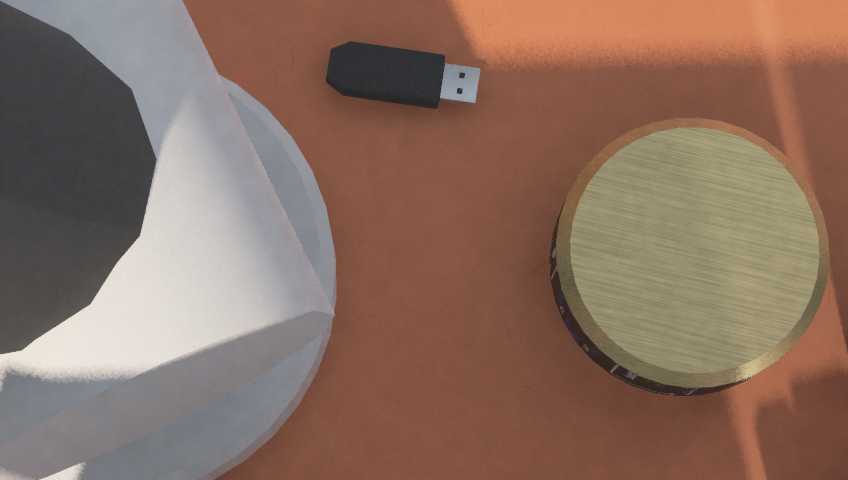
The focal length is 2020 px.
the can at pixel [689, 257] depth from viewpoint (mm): 622
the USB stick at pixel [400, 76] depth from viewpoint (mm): 657
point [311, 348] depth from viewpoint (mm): 618
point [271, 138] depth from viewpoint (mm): 627
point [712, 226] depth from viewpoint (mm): 624
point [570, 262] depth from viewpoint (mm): 622
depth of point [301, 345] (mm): 540
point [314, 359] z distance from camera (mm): 619
